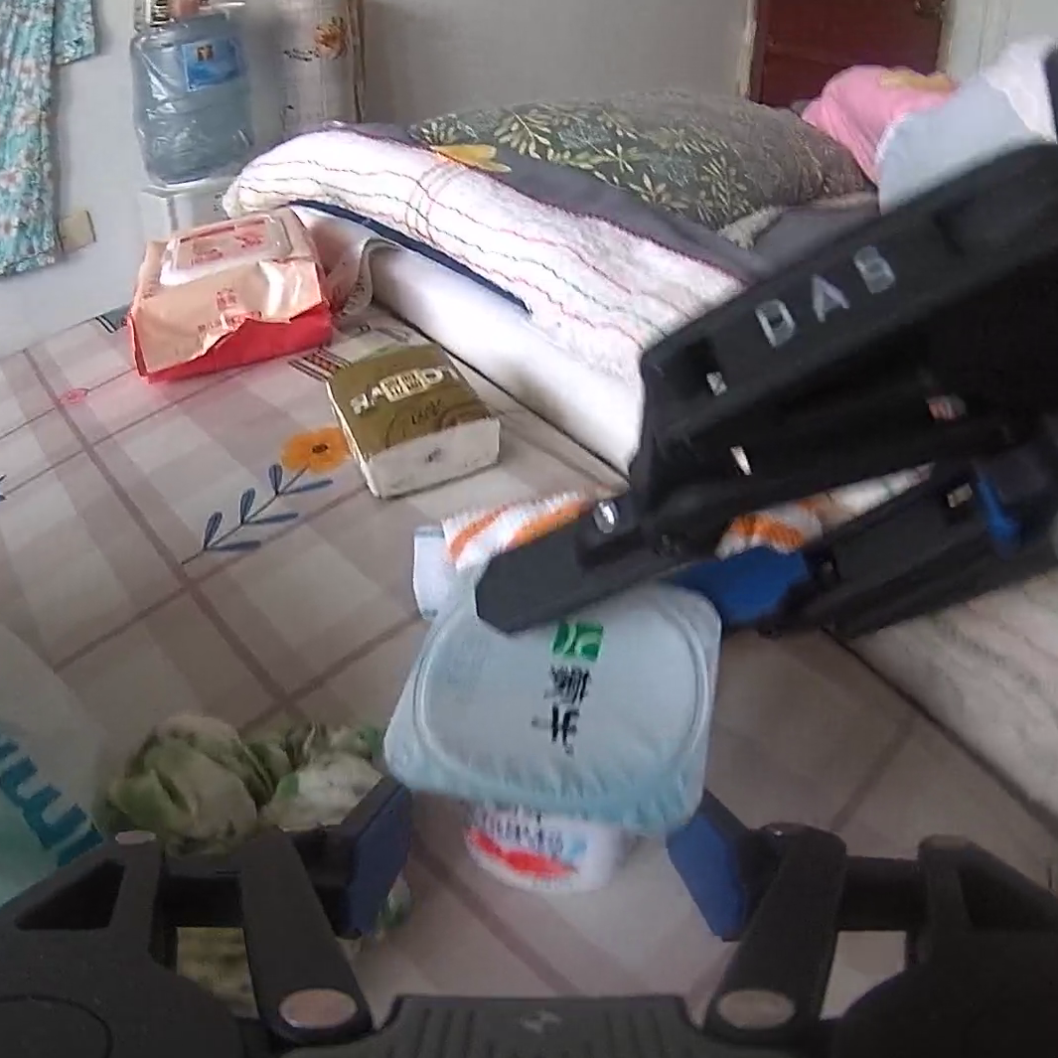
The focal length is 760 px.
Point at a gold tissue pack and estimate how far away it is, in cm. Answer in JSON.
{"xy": [413, 420], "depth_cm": 28.5}
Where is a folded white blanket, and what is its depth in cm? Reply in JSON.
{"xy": [532, 251], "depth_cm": 33.8}
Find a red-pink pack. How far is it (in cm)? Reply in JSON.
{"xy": [225, 291], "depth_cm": 35.6}
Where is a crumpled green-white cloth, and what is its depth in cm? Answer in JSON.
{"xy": [234, 778], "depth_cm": 16.9}
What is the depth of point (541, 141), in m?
0.449
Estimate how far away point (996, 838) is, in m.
0.195
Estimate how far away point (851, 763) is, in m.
0.214
